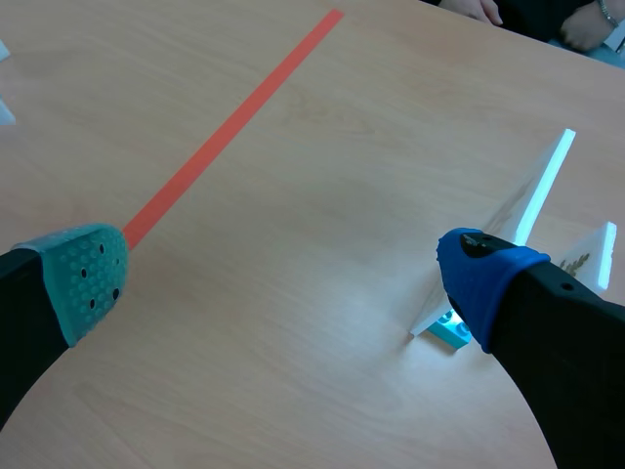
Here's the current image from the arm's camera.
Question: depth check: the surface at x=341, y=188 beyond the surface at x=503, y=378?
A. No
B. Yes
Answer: B.

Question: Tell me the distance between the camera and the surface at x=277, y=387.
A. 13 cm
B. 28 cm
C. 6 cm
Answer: B.

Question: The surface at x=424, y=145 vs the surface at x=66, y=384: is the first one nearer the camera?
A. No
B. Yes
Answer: A.

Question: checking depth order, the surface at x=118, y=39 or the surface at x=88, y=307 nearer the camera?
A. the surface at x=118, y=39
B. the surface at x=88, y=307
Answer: B.

